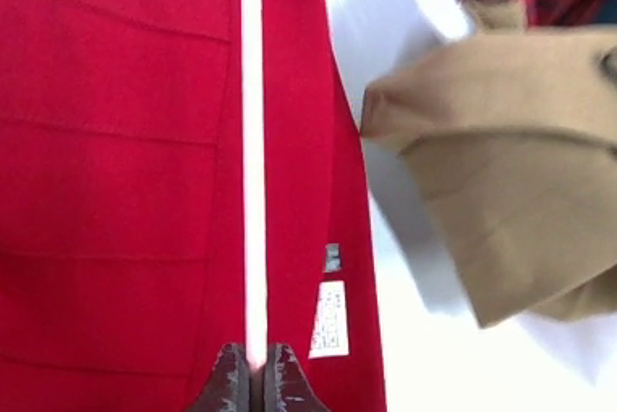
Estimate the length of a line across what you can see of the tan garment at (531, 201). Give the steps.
True span ~ 13.2 cm
Opposite edges: (506, 2), (546, 315)
Apparent span = sqrt((546 - 506)**2 + (315 - 2)**2) = 316 px
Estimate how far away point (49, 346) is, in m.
0.239
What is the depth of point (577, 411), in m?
0.334
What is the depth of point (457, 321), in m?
0.319
